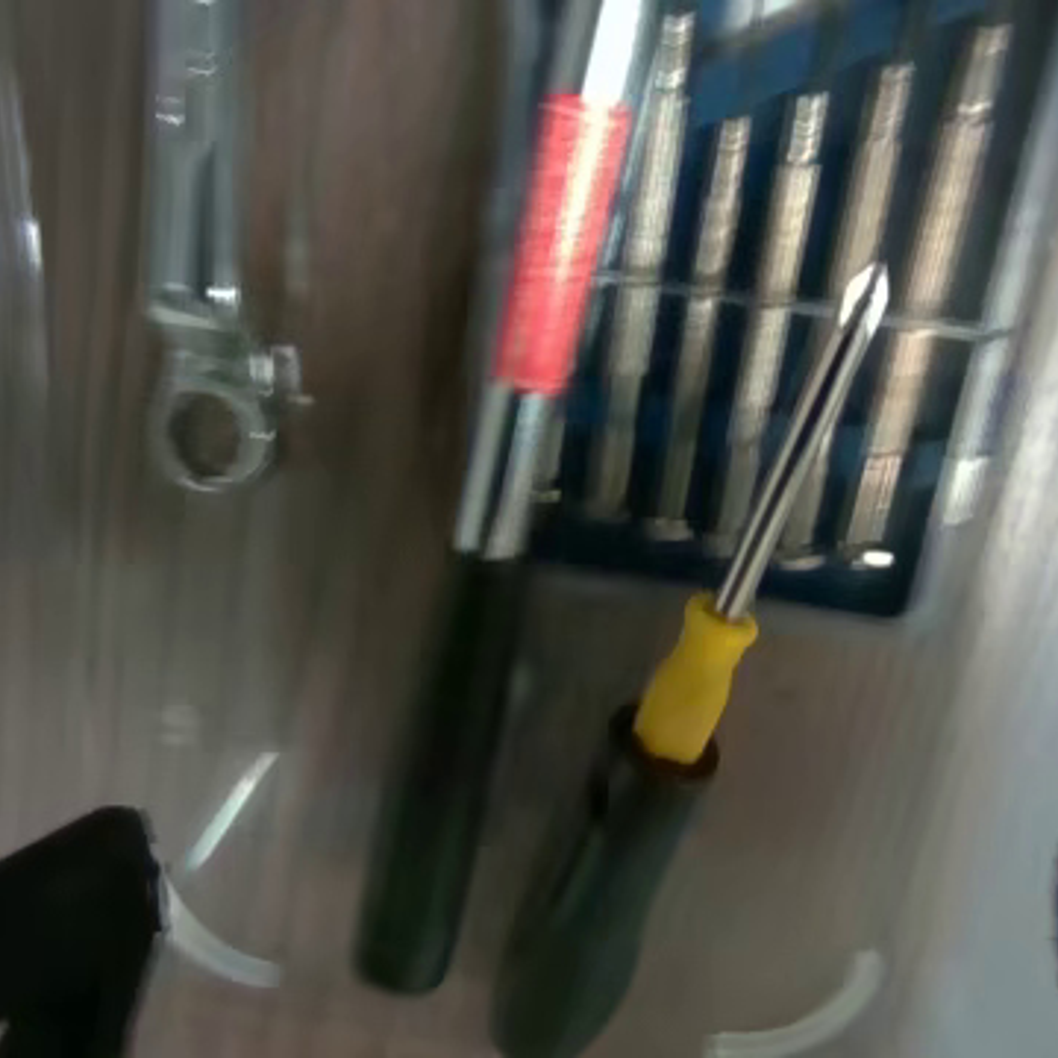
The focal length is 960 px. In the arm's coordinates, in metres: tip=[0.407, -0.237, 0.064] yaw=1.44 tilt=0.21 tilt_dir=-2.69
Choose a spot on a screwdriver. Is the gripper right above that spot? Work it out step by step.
Screwdriver: pixel (571, 953)
Where the gripper would land: (659, 623)
Gap right in the picture: about -0.014 m
Gap up in the picture: about -0.062 m
Picture right, in the arm's axes = (cos(yaw), sin(yaw)) = (cos(1.44), sin(1.44)) = (0.130, 0.991)
Picture up, in the arm's axes = (-sin(yaw), cos(yaw)) = (-0.991, 0.130)
Move = gap right * picture right + gap up * picture up = -0.014 * (0.130, 0.991) + (-0.062) * (-0.991, 0.130) = (0.060, -0.022) m
Target = tip + move = (0.407, -0.237) + (0.060, -0.022) = (0.467, -0.259) m
Distance to move = sqrt(0.060^2 + (-0.022)^2) = 0.064 m
Lined up (within 0.02 m)? 0.064 >= 0.02, so no
